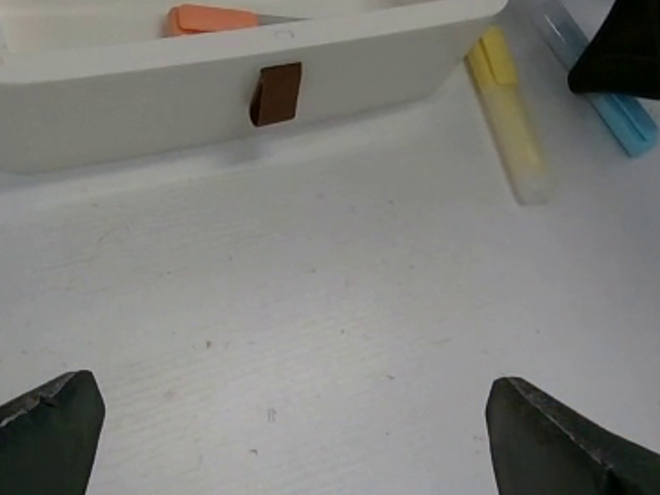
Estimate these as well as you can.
Question: Is 10 centimetres more than the distance from the fingertips to the orange-capped highlighter? True or false?
Answer: false

